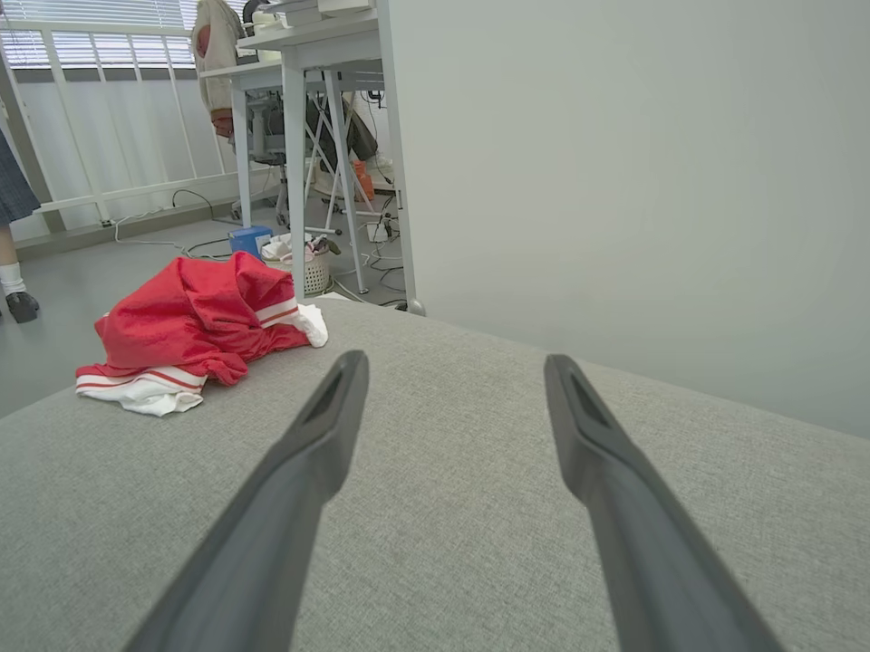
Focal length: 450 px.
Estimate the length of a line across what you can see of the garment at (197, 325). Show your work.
Physical span ≈ 23.2 cm
Edges: (76, 382), (292, 282)
Span in the image = √((292 − 76)² + (382 − 282)²) = 238 px
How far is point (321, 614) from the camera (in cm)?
21.5
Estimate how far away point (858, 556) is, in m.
0.22
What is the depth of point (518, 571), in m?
0.23
